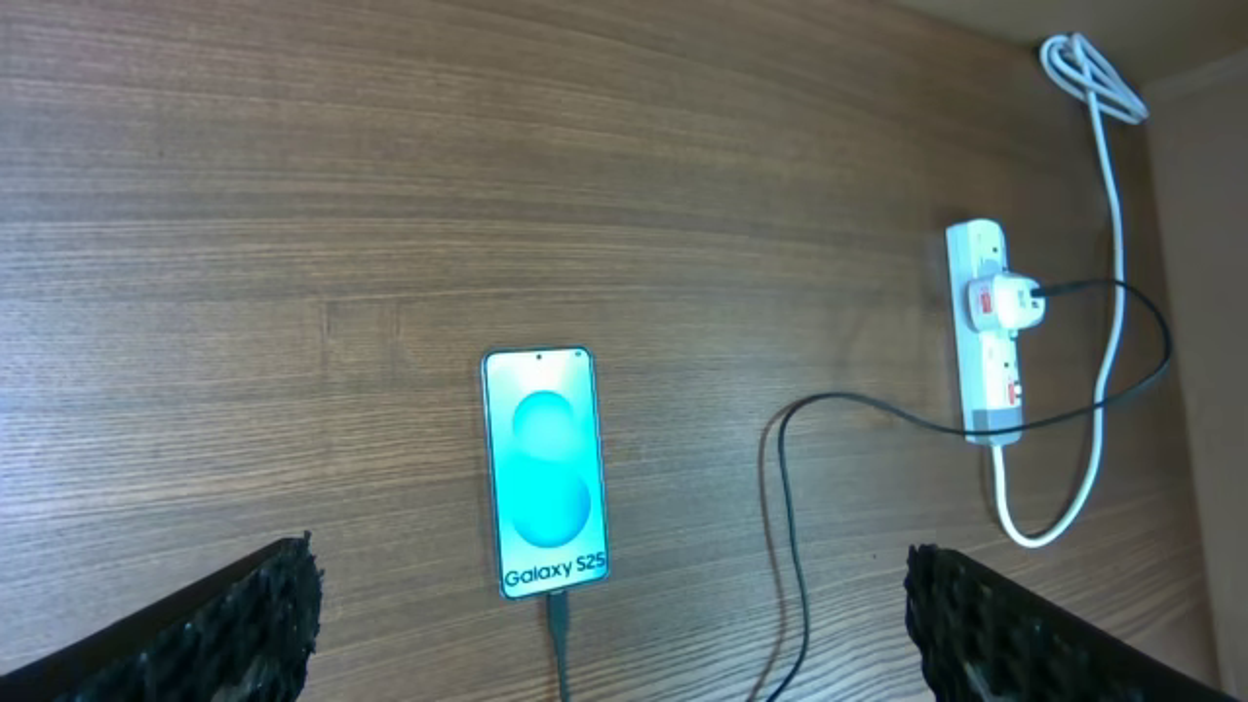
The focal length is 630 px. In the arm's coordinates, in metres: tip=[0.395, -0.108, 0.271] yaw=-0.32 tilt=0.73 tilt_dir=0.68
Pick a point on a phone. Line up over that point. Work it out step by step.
Phone: at (539, 379)
Going straight down, the gripper lands at: (393, 476)
Offset right in the image ≈ 0.080 m
Offset up in the image ≈ 0.058 m
Image right, in the arm's axes = (cos(yaw), sin(yaw)) = (cos(-0.32), sin(-0.32)) = (0.949, -0.315)
Image up, in the arm's axes = (-sin(yaw), cos(yaw)) = (0.315, 0.949)
Move = offset right × image right + offset up × image up = 0.080 × (0.949, -0.315) + 0.058 × (0.315, 0.949) = (0.094, 0.030) m
Target = tip + move = (0.395, -0.108) + (0.094, 0.030) = (0.489, -0.078) m
Distance to move = √(0.094² + 0.030²) = 0.099 m
Lined up before the move (within 0.02 m)? 0.099 ≥ 0.02, so no
